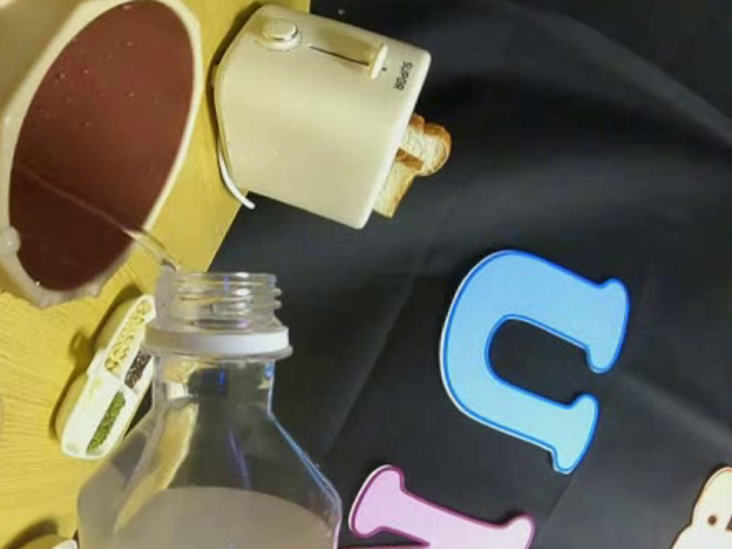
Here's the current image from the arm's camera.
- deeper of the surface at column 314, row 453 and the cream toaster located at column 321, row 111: surface at column 314, row 453
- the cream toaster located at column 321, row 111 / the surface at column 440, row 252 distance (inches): 17.2
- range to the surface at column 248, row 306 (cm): 10.0
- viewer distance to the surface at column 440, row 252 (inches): 31.7
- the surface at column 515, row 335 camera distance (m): 0.788
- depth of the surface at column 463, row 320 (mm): 778
